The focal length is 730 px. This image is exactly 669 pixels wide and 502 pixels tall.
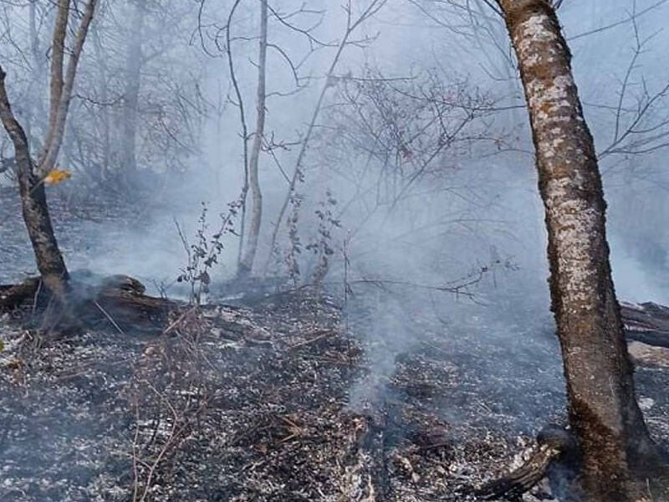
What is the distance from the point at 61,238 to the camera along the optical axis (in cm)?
675

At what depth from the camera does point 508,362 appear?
462 centimetres

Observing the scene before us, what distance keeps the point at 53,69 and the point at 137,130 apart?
5.50m

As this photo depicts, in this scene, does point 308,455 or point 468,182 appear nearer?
point 308,455

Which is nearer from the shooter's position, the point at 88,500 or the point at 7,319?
the point at 88,500

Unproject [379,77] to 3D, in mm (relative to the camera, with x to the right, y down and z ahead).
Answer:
(469, -1817, 7608)

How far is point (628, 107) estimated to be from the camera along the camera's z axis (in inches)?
369

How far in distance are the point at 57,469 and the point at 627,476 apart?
2183 millimetres

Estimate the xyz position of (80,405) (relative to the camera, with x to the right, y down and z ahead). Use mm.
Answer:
(-1169, 711, 3361)

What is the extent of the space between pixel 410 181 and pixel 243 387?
135 inches

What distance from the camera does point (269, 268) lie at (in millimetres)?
6703

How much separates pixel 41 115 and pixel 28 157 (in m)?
5.91

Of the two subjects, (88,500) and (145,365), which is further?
(145,365)

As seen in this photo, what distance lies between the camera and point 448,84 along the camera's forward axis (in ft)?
28.2

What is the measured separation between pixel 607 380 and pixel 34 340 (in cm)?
277

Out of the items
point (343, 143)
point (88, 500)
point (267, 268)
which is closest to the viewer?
point (88, 500)

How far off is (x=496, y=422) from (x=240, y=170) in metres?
5.83

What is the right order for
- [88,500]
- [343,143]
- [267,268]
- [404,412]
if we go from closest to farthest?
[88,500], [404,412], [267,268], [343,143]

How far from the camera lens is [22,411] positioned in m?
3.26

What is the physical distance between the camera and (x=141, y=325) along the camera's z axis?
4.21 metres

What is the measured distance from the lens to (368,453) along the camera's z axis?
305cm

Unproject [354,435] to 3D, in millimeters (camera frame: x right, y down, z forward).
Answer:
(90, 809, 3187)

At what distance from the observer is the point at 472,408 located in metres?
3.72
